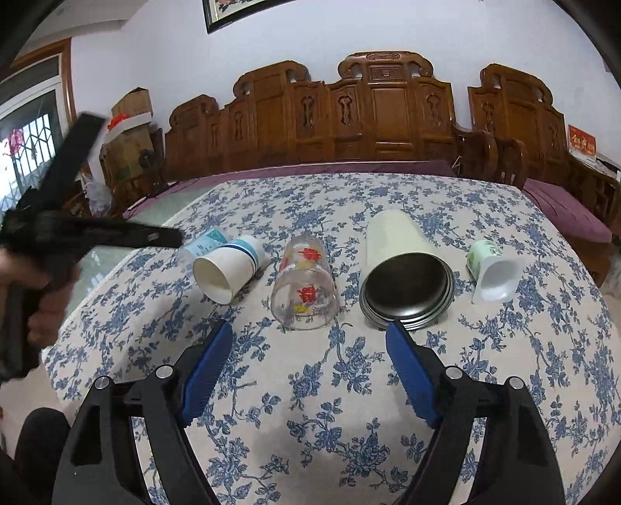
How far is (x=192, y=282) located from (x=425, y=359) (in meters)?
0.35

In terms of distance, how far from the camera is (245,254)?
0.983 ft

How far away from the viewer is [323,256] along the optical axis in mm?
268

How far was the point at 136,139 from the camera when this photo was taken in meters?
1.41

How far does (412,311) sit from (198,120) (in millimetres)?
1894

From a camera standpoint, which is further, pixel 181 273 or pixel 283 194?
pixel 283 194

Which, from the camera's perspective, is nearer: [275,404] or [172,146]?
[275,404]

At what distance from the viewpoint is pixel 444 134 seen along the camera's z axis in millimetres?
970

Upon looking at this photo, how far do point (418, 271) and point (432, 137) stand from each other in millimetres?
1146

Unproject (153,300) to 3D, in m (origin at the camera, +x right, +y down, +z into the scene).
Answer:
(-0.248, 0.061, 0.320)

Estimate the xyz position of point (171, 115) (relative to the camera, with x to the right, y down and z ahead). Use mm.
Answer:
(-1150, -1219, 1468)

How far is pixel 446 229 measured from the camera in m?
0.36

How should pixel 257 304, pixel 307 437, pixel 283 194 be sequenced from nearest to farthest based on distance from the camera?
pixel 307 437 → pixel 257 304 → pixel 283 194

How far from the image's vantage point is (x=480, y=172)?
62.0 centimetres

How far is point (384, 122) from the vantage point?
3.502ft

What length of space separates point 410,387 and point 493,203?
0.54 meters

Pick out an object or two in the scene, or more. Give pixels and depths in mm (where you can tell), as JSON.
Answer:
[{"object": "steel tumbler", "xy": [405, 276], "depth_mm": 233}, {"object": "table", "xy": [349, 388], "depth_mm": 184}, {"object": "glass cup", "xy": [304, 287]}]

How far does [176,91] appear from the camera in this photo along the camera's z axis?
1358 millimetres
